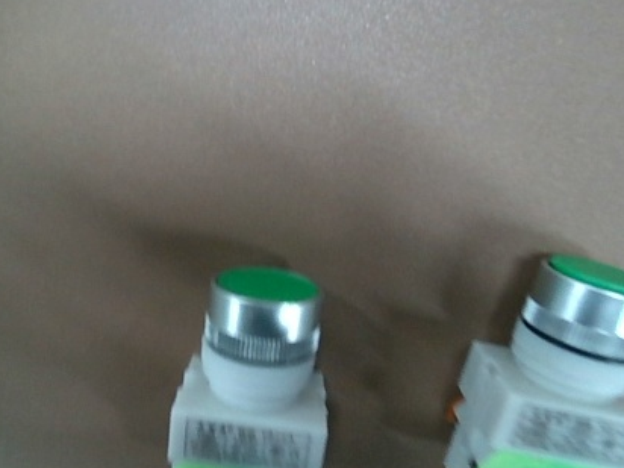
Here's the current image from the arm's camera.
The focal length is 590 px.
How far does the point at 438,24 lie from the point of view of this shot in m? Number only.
0.139
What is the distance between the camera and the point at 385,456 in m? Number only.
0.168
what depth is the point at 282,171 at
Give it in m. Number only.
0.146
